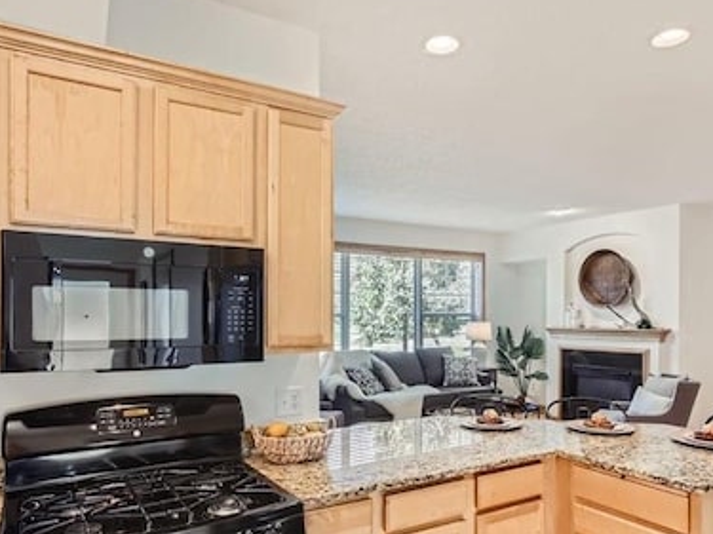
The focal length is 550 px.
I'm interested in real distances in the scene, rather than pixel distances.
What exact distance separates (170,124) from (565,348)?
21.4 feet

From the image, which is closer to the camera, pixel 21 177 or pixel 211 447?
pixel 21 177

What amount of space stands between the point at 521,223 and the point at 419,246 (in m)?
1.49

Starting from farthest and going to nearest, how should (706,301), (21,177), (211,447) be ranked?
(706,301) > (211,447) > (21,177)

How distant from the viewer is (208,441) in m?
2.07

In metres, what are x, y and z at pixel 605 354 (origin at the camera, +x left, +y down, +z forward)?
(-3.14, 1.11, 6.71)

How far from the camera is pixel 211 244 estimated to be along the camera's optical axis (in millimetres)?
1941

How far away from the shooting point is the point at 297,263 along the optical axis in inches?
83.5

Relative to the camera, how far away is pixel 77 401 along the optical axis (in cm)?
193

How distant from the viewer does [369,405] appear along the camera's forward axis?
6.03 metres

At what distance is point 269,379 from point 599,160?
348cm

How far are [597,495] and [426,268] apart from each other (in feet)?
20.7

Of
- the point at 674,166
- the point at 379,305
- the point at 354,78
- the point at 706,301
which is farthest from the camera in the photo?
the point at 379,305

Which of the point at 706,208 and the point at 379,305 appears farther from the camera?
the point at 379,305

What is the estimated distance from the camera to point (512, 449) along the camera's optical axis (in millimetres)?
2246

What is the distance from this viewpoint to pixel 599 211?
6717 millimetres

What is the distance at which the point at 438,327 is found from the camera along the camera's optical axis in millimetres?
8394

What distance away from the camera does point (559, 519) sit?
2235 mm

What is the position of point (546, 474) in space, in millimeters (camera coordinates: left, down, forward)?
(-809, 882, 2230)

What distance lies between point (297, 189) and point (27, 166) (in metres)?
0.86

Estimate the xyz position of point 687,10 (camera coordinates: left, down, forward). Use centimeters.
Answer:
(-135, -103, 228)

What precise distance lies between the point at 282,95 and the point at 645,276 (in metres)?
5.68

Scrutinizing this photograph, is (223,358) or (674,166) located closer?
(223,358)
